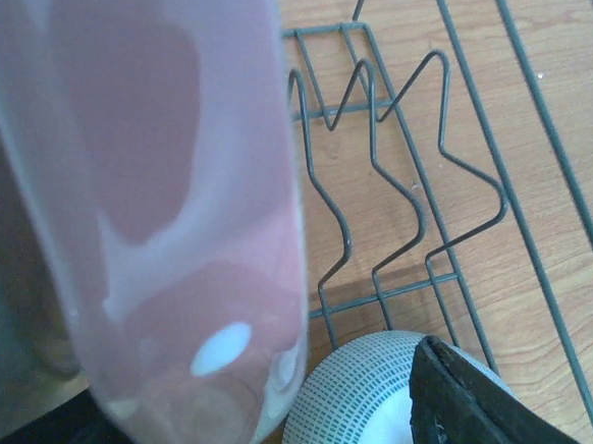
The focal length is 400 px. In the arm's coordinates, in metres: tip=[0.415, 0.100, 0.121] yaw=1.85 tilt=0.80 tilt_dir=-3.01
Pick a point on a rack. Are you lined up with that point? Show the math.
Rack: at (371, 75)
Spot straight below the gripper: (272, 345)
Offset right in the image ≈ 0.059 m
Offset up in the image ≈ 0.163 m
Image right, in the arm's axes = (cos(yaw), sin(yaw)) = (cos(1.85), sin(1.85)) = (-0.276, 0.961)
Image up, in the arm's axes = (-sin(yaw), cos(yaw)) = (-0.961, -0.276)
Move = offset right × image right + offset up × image up = 0.059 × (-0.276, 0.961) + 0.163 × (-0.961, -0.276) = (-0.173, 0.012) m
Target = tip + move = (0.415, 0.100) + (-0.173, 0.012) = (0.242, 0.112) m
Length of the move = √((-0.173)² + 0.012²) = 0.173 m
Lined up (within 0.02 m)? 0.173 ≥ 0.02, so no
